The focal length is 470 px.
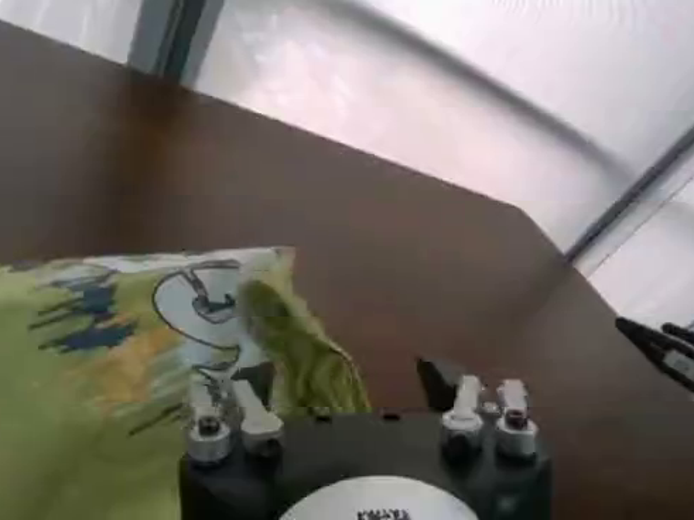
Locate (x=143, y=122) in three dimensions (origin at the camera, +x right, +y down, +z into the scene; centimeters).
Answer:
(-18.2, -12.3, 40.7)

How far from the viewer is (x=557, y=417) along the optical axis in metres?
0.40

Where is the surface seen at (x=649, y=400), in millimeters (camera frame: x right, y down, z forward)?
(318, 148, 501)

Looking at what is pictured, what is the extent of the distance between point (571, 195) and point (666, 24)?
0.36 metres

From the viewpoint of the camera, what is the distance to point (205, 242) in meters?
0.33

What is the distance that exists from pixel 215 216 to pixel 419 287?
0.19 metres

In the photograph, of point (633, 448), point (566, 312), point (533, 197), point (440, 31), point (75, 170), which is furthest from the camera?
point (533, 197)

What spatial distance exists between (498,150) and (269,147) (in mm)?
623

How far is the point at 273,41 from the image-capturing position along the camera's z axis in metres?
0.70

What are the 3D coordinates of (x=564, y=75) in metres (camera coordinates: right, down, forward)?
(0.405, -0.343, 0.882)

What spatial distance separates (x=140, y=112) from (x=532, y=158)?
0.82 meters

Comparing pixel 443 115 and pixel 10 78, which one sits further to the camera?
pixel 443 115

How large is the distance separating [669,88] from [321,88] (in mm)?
676

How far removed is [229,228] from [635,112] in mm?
923

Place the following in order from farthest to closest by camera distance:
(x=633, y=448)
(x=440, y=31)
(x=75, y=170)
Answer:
1. (x=440, y=31)
2. (x=633, y=448)
3. (x=75, y=170)

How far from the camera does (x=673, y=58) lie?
2.887 ft

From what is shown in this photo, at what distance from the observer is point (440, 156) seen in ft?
3.05

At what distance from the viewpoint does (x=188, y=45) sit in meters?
0.67

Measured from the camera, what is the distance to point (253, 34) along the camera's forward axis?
0.68m

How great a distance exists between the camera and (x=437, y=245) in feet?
1.69

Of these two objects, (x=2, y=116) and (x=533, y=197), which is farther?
(x=533, y=197)

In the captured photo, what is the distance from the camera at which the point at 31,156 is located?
309mm

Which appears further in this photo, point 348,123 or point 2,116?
point 348,123
